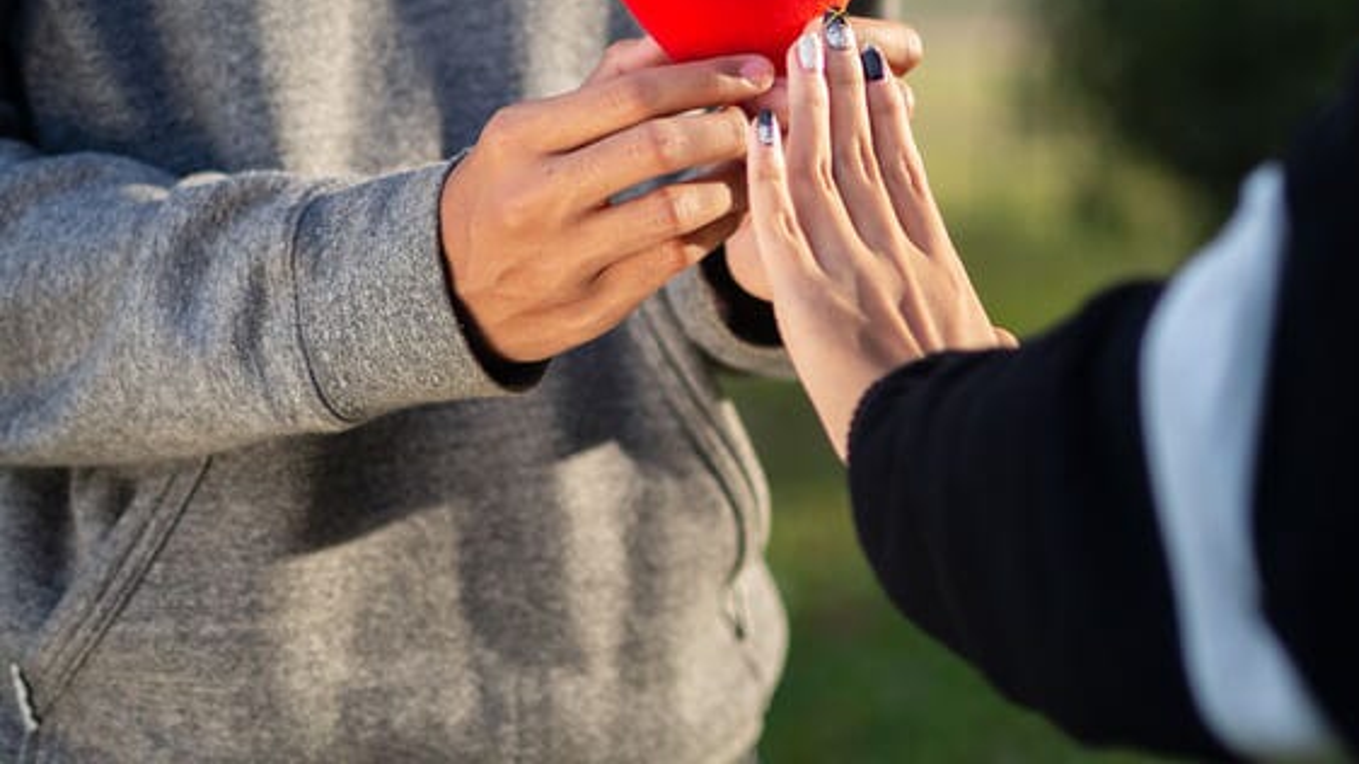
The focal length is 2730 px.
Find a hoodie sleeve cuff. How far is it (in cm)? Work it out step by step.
Location: (380, 301)
Endpoints: (356, 184), (402, 407)
Size in pixels = sqrt((402 - 356)^2 + (407 - 184)^2) = 228 px
Physical size ≈ 8.3 cm
Distance from the camera = focal length * physical size / size in pixels = 2730 * 8.3 / 228 = 99.4 cm
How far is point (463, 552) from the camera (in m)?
1.111
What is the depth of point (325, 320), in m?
1.002
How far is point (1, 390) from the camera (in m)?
1.060
